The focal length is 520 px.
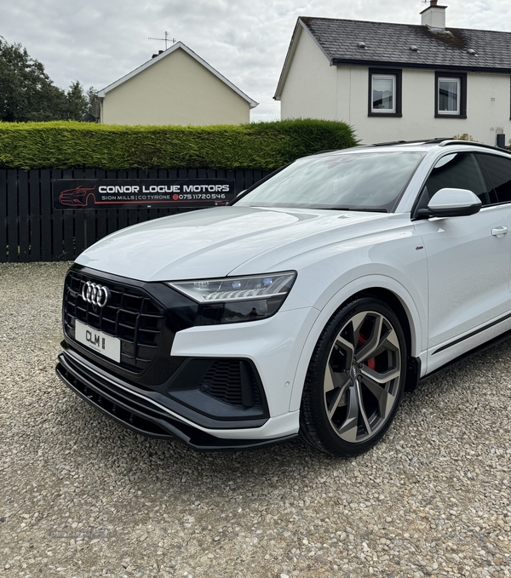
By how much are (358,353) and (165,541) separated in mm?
1211

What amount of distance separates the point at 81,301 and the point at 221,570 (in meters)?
1.45

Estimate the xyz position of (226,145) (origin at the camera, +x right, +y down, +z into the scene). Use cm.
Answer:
(-52, -262, 953)

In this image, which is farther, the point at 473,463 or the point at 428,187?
the point at 428,187

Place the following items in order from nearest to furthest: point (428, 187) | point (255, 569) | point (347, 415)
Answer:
point (255, 569) < point (347, 415) < point (428, 187)

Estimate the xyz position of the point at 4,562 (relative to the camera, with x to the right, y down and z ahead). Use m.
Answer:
(-0.96, 1.04, 1.99)

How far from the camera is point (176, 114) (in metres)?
23.3

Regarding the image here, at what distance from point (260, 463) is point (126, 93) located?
23.0m

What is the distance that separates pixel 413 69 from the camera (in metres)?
18.8

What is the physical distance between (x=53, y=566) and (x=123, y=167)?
8.00 metres

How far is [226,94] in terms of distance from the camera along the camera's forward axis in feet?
78.3

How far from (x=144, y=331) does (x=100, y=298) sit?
0.37 meters

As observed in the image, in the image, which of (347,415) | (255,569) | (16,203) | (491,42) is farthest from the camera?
(491,42)

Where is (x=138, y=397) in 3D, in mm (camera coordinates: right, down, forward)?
(-516, 476, 2305)

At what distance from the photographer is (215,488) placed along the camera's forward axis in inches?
97.0

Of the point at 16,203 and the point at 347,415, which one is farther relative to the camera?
the point at 16,203

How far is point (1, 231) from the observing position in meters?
8.73

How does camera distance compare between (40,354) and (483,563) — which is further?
(40,354)

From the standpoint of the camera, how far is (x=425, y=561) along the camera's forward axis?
197 cm

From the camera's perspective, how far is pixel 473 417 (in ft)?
10.4

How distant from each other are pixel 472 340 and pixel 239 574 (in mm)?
2173

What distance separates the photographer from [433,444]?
2.83m

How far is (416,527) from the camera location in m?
2.16
